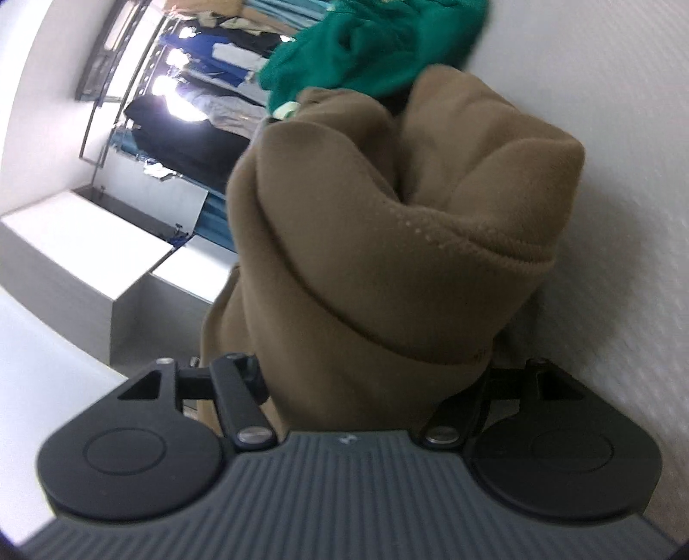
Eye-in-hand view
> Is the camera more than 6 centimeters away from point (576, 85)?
Yes
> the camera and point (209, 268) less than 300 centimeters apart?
Yes
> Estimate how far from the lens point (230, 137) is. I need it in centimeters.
About 142.2 centimeters
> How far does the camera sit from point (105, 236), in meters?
About 1.615 meters
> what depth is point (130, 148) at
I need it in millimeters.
About 2058 millimeters
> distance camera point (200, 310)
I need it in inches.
About 69.1 inches
